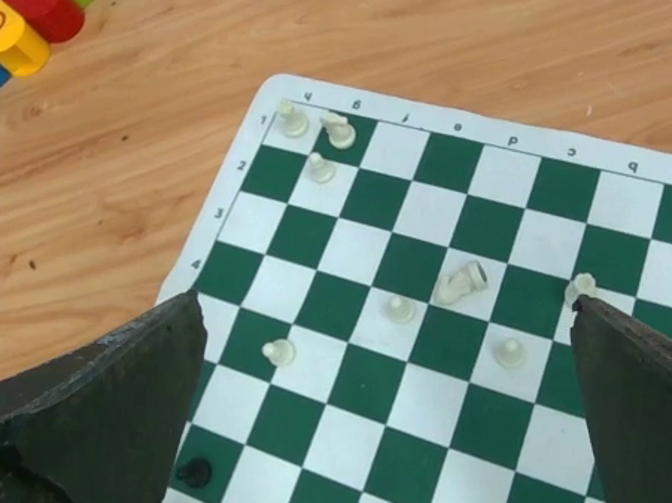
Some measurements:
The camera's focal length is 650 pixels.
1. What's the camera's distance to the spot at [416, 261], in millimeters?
approximately 391 millimeters
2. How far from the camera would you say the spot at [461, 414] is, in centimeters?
approximately 35.3 centimeters
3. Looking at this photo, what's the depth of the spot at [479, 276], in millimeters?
approximately 364 millimeters
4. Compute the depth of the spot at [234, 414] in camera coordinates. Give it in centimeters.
approximately 38.8 centimeters
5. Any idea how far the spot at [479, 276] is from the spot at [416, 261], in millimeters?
approximately 43 millimeters
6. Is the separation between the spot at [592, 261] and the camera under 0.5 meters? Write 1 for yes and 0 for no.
1
